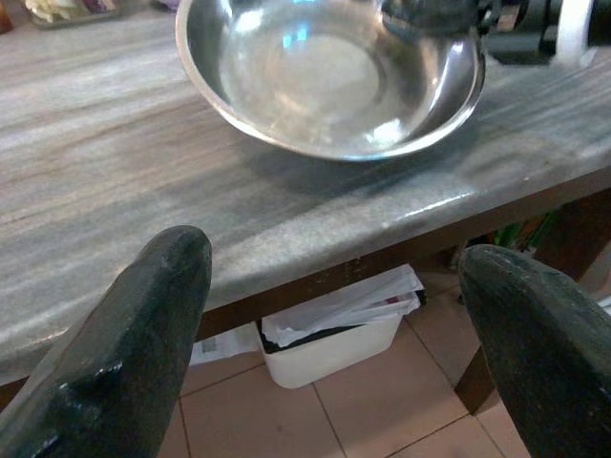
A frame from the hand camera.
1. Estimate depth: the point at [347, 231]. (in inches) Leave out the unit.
6.7
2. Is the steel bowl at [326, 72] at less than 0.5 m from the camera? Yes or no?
Yes.
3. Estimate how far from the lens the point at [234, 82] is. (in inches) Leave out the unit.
8.4
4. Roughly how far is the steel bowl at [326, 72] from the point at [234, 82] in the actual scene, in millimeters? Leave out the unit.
54
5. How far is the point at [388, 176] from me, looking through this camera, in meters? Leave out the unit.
0.194
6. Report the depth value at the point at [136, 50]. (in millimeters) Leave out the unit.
337
